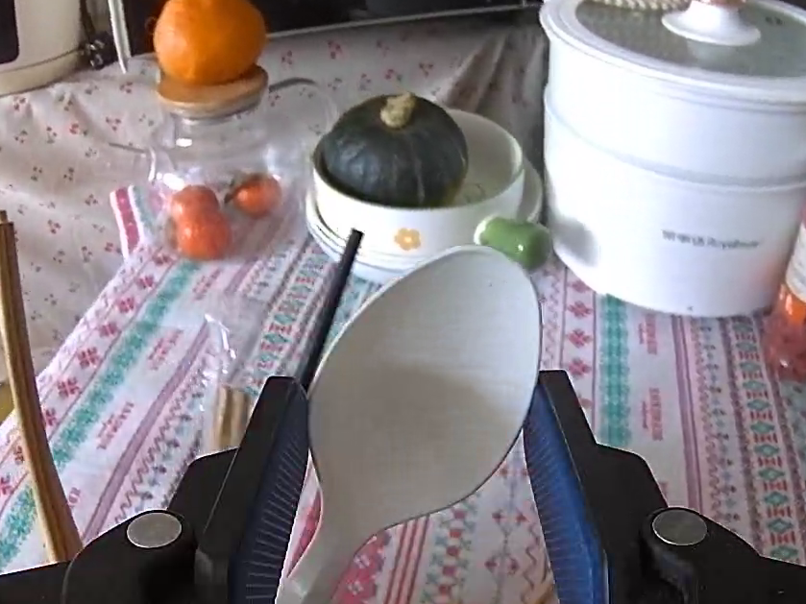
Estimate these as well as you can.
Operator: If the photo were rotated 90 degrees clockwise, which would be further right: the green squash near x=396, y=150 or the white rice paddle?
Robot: the green squash
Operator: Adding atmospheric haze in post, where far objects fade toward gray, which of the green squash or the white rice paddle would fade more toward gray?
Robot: the green squash
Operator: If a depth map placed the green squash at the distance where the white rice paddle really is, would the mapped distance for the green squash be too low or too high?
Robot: too low
